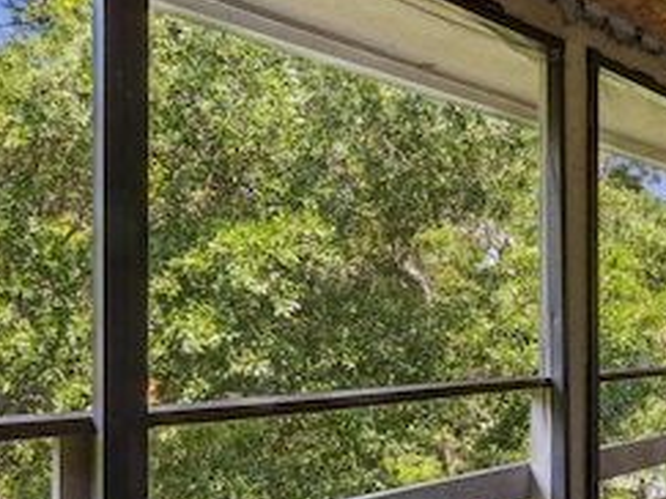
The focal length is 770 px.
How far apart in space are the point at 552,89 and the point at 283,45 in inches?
39.8

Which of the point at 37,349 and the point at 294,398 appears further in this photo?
the point at 37,349

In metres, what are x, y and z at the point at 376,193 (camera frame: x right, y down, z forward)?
(0.32, -0.35, 5.19)

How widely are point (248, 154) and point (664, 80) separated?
2.38m

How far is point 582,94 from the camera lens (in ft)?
9.78

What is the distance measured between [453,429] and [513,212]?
159 cm

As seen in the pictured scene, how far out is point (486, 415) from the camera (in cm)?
527

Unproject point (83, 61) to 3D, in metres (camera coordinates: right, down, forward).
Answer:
(-1.25, -0.94, 4.29)

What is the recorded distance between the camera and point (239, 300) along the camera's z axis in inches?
177

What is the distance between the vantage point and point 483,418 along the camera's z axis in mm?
5260

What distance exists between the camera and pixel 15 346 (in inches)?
148

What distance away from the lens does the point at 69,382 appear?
148 inches

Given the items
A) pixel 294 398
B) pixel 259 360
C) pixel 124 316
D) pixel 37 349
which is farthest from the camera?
pixel 259 360

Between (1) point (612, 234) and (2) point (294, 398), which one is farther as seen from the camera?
(1) point (612, 234)

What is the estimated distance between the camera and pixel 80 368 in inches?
149

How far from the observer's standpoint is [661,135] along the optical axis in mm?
4302

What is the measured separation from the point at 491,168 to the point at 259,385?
7.70ft

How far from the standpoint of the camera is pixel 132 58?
1.78 metres

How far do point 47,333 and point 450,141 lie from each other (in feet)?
9.88

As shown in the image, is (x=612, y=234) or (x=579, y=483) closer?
(x=579, y=483)

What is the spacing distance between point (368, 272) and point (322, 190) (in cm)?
60

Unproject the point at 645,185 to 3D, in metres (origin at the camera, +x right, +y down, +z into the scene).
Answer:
(2.64, -0.53, 6.30)

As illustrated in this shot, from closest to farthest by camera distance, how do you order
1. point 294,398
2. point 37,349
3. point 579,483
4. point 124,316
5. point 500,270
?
point 124,316, point 294,398, point 579,483, point 37,349, point 500,270
